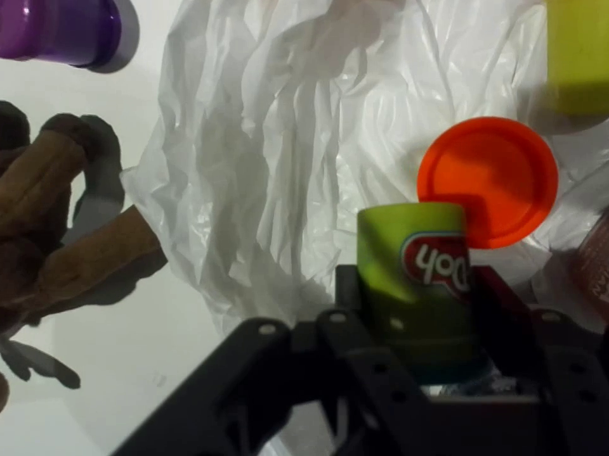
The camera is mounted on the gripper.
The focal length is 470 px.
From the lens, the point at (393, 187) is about 234mm away.
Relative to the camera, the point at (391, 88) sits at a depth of 224mm.
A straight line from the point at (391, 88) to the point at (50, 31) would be 158mm long.
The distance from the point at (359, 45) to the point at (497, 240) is 109mm.
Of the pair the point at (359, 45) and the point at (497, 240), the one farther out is the point at (359, 45).
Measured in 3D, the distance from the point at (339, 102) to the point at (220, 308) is 113mm.
